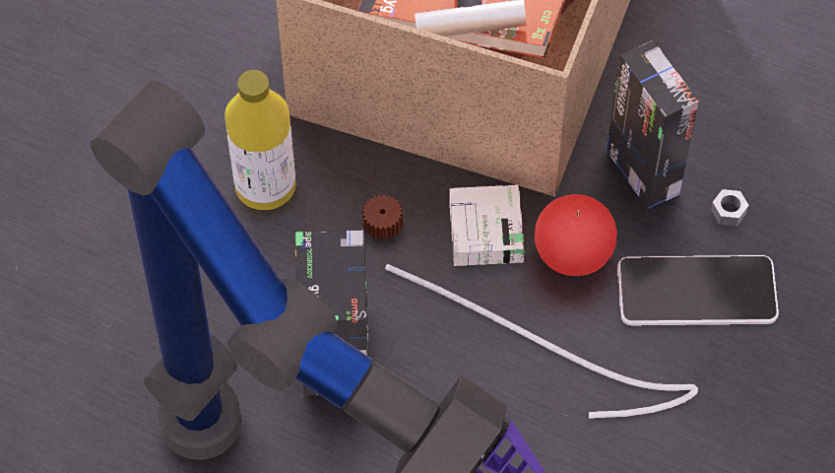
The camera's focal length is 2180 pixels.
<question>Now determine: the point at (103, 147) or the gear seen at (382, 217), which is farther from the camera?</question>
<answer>The gear seen at (382, 217) is deeper.</answer>
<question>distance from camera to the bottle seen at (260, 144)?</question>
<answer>Looks like 215 centimetres.</answer>
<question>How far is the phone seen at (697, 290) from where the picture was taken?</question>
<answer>220 centimetres.</answer>
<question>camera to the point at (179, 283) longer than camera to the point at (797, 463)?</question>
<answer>Nope.</answer>
